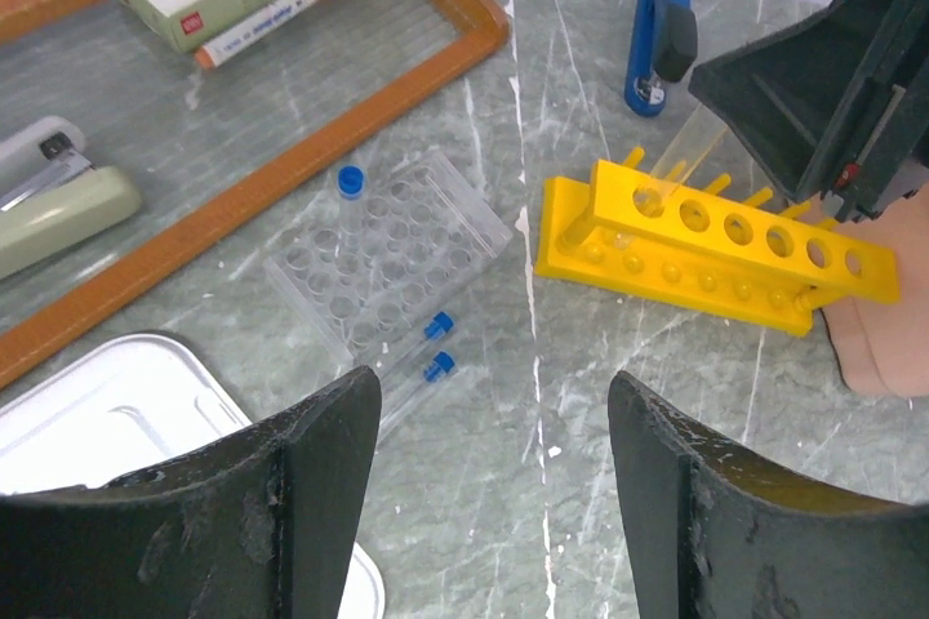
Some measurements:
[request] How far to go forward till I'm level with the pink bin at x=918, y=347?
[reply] 5.6 in
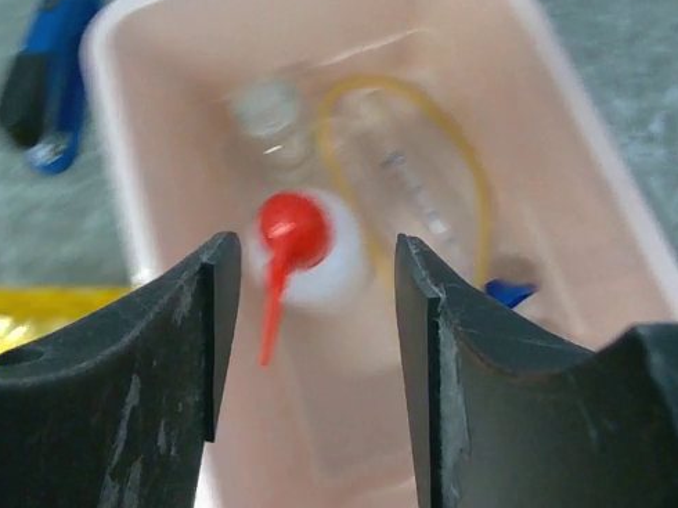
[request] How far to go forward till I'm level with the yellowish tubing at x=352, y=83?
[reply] 9.5 in
